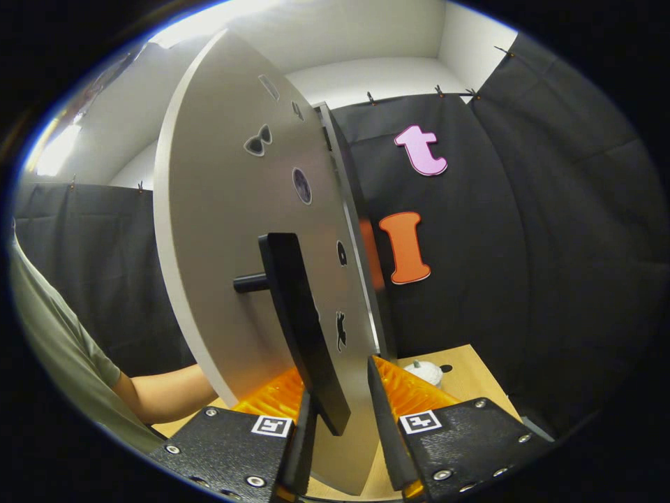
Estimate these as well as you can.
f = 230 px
distance camera pixel [380, 205]
Answer in inches.
27.0 inches
What depth would a depth sensor at the camera report for the cabinet door near [217, 230], in inches?
3.6 inches
Is it pixel [351, 308] or pixel [324, 372] that's closer to the camera?
pixel [324, 372]
I need to know: is pixel [493, 196] nearer the camera than pixel [223, 135] is? True or false?
false
Pixel [340, 256] or pixel [217, 147], which one's closer?
pixel [217, 147]
The cabinet door near [217, 230] to pixel [340, 256], how far, in inches?
7.3 inches
